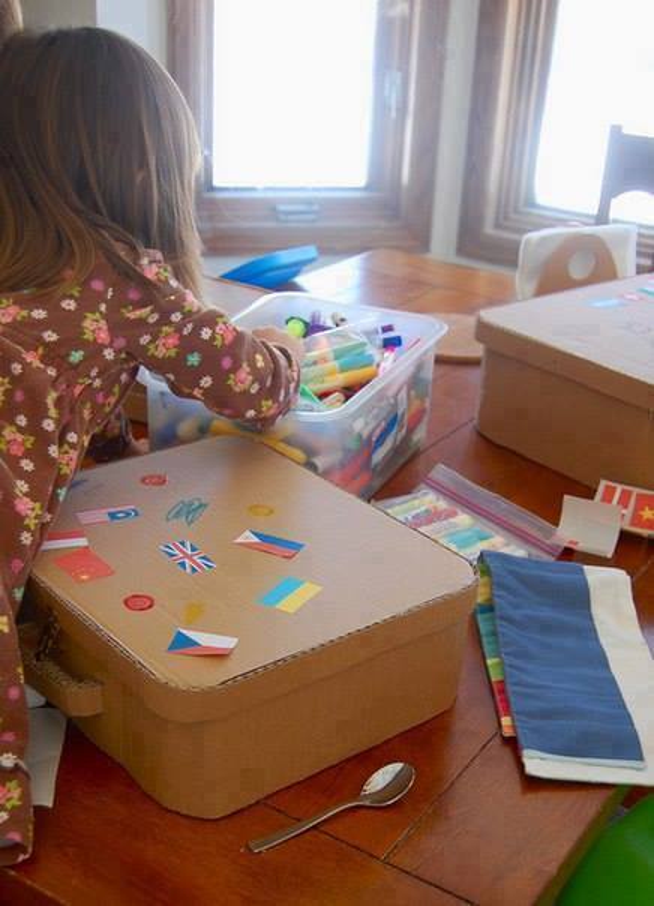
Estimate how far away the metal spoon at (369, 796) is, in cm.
70.8
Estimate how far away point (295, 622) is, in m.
0.738
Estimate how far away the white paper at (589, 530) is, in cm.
104.8
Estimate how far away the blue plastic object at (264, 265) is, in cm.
160.4
